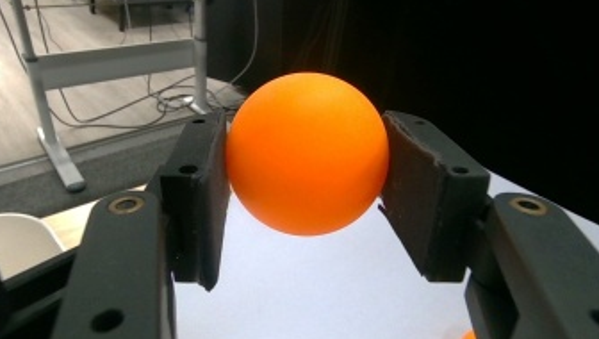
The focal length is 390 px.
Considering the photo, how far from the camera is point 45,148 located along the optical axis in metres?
1.625

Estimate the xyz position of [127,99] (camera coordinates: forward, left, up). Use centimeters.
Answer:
(222.3, 101.1, 41.4)

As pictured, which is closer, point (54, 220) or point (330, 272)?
point (330, 272)

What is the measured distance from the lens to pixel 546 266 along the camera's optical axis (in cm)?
6.3

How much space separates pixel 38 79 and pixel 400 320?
1.691m

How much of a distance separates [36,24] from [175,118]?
177.6cm

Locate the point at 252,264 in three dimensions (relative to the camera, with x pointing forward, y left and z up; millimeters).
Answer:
(406, 50, -101)

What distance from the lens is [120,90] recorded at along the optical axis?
2316 mm

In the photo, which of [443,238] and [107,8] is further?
[107,8]

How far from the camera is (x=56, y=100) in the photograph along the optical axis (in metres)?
2.069

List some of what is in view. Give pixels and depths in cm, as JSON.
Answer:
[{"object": "ball", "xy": [307, 152], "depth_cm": 9.7}]

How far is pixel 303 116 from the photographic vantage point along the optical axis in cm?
9.8

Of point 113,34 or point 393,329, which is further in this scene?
point 113,34

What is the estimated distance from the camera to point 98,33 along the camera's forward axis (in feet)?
10.327

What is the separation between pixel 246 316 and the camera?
0.352 metres

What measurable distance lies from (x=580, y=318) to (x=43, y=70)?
185.2 centimetres

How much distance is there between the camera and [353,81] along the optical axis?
169.6 centimetres

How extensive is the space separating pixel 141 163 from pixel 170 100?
683 mm
